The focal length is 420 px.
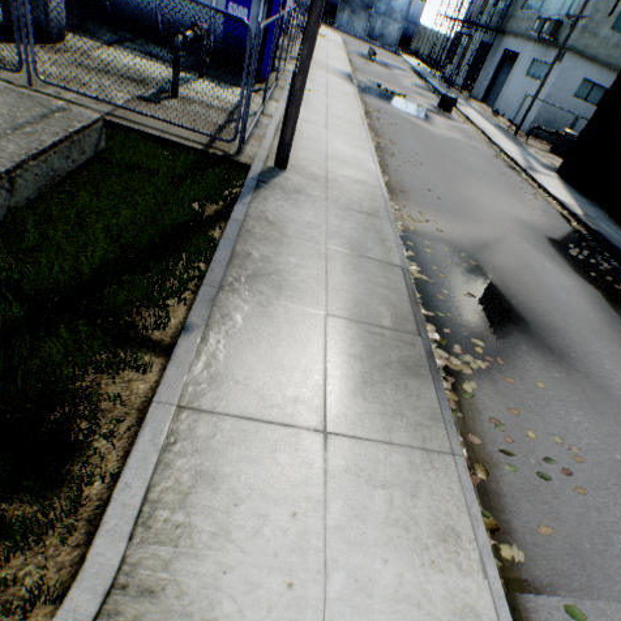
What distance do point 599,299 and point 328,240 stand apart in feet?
22.0

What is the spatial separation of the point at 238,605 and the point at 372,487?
55.1 inches

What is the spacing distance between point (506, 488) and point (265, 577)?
2718 millimetres

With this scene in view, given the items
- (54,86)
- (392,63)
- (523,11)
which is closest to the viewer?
(54,86)

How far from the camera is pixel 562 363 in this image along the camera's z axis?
251 inches

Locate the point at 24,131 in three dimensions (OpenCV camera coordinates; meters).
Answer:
(-3.58, -2.22, 5.86)

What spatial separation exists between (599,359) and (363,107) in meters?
15.2

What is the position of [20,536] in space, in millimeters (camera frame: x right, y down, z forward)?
(-1865, 1474, 2751)

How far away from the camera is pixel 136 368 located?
4.03 metres

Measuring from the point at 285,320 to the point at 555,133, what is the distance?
27.7m

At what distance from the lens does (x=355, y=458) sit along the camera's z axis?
3651 millimetres

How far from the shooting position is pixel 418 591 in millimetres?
2832

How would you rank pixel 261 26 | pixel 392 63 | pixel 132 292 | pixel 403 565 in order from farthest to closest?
pixel 392 63 → pixel 261 26 → pixel 132 292 → pixel 403 565

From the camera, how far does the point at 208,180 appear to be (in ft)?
24.8

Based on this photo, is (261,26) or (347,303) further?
(261,26)

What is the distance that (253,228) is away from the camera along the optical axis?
21.7ft

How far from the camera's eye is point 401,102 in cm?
2330

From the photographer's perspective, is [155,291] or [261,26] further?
[261,26]

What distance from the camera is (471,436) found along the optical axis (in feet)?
14.8

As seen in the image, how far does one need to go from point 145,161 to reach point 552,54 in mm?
30228

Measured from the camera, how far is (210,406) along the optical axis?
3.73 metres

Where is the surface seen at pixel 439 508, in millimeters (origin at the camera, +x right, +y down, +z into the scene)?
(1132, 1741, 3440)

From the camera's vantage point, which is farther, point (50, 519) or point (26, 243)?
point (26, 243)
